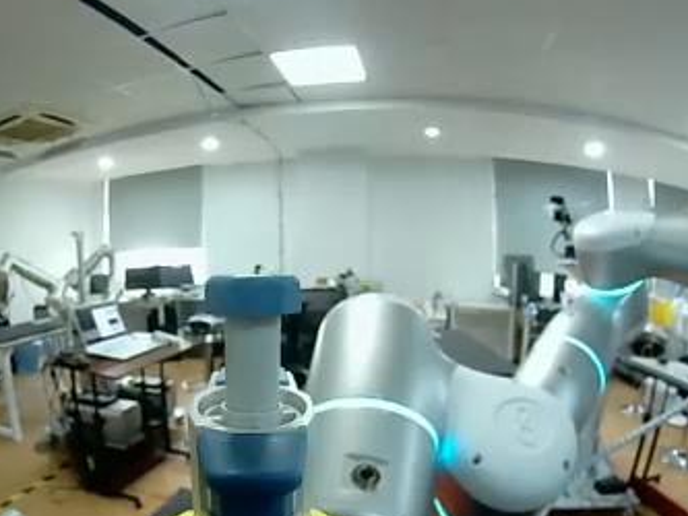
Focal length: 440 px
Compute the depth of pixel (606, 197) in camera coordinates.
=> Approximately 5.1 m
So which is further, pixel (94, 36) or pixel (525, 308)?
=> Pixel (525, 308)
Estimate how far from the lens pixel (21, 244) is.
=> Approximately 4.3 m
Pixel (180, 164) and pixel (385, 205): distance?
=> Approximately 2.6 m
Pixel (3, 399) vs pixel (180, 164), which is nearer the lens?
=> Pixel (3, 399)
